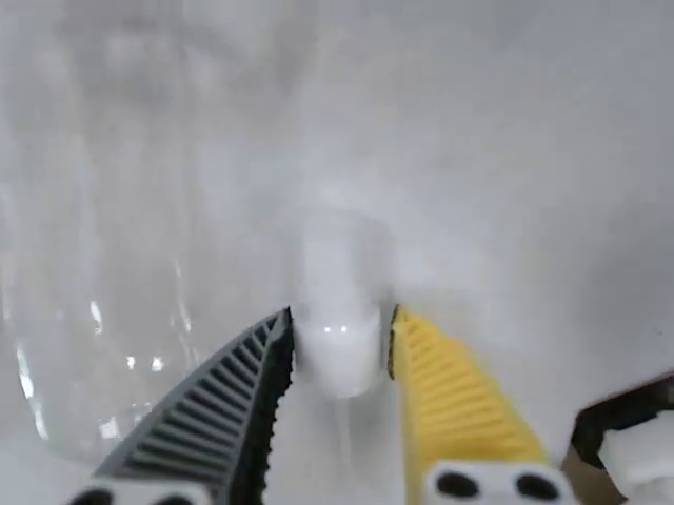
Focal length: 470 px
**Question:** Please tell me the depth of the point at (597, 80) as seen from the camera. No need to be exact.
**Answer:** 0.10m

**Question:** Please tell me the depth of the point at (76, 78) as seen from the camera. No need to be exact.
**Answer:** 0.11m

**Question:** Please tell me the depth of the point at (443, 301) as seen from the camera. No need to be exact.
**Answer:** 0.13m

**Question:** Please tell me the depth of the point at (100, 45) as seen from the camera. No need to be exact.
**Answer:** 0.11m

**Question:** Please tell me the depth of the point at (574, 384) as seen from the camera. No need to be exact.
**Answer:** 0.13m

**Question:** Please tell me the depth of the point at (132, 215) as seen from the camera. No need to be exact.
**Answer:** 0.12m

